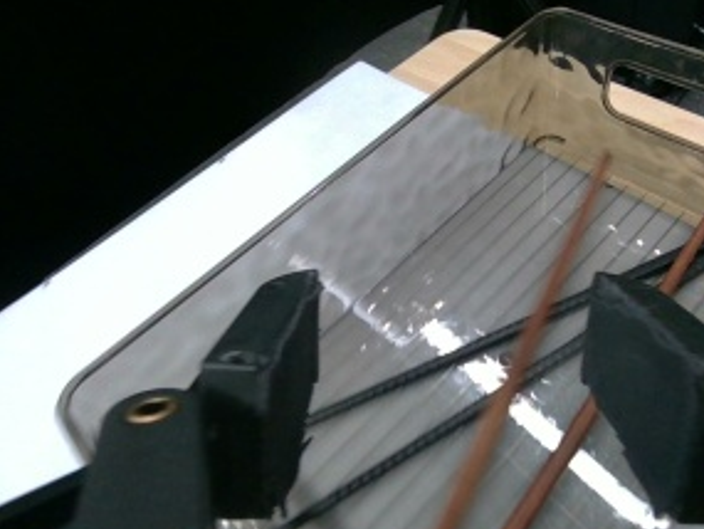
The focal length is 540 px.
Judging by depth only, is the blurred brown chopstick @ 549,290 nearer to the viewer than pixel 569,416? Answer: No
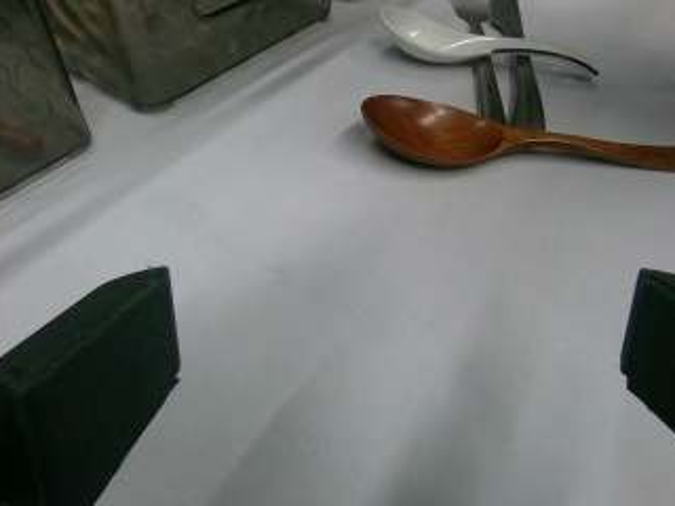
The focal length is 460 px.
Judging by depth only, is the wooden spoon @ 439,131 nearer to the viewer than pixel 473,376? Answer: No
